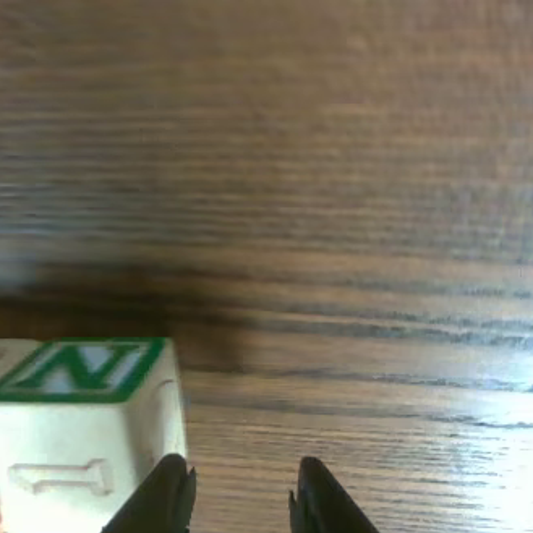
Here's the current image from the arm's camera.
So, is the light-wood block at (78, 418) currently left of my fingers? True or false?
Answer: true
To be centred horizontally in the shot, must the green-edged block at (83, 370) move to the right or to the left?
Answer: right
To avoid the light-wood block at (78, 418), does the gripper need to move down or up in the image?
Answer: down
